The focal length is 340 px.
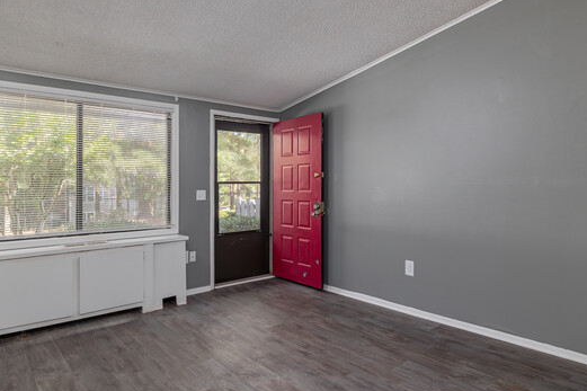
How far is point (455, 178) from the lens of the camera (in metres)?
3.07

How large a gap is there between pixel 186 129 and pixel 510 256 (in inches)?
141

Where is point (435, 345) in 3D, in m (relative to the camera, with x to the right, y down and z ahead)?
(1.12, 1.18, 2.75)

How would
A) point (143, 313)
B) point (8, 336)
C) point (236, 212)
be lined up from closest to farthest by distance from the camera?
point (8, 336) < point (143, 313) < point (236, 212)

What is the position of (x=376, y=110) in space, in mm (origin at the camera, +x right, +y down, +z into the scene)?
(898, -914, 3694)

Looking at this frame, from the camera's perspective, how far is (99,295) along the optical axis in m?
3.33

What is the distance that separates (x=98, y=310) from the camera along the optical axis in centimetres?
333

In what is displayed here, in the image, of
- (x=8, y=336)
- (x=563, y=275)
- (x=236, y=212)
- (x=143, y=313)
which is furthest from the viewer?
(x=236, y=212)

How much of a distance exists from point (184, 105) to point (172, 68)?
81 cm

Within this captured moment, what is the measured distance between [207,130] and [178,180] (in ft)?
2.42

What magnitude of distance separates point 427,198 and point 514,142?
2.81ft

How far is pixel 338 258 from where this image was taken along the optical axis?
4.16 meters

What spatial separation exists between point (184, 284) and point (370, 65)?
3155 millimetres

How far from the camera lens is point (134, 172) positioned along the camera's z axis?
12.7 feet

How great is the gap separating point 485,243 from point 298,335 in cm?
176

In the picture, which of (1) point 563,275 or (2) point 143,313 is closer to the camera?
(1) point 563,275

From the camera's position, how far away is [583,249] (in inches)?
95.7

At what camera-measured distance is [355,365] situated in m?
2.46

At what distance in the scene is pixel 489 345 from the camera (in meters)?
2.73

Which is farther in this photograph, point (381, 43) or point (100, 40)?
point (381, 43)

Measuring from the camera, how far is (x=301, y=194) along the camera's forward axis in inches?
173

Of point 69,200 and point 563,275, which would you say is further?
point 69,200

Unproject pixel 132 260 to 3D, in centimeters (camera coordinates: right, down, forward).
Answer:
(-163, 66, 350)
